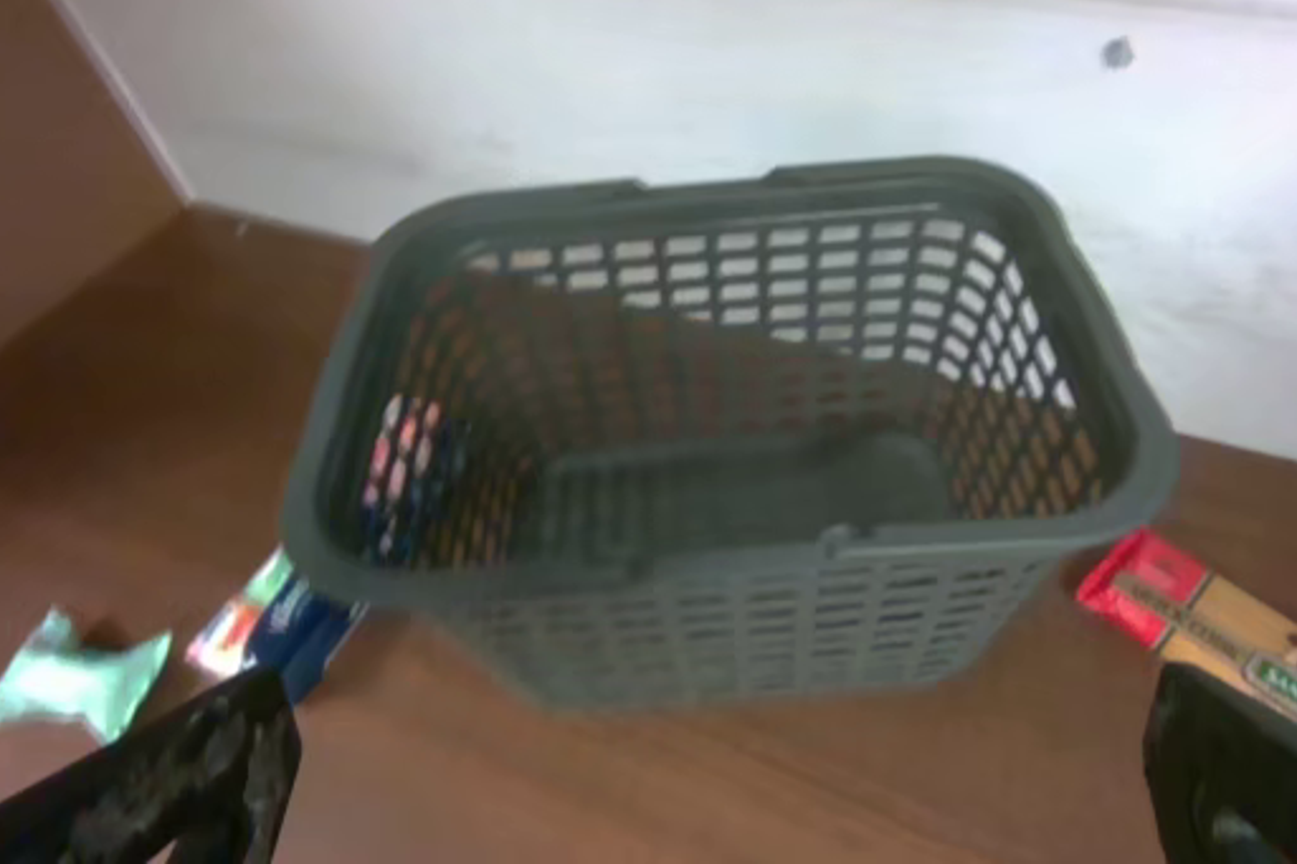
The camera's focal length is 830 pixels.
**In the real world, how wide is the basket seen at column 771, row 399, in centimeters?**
43.1 centimeters.

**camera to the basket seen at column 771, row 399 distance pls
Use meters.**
0.697 meters.

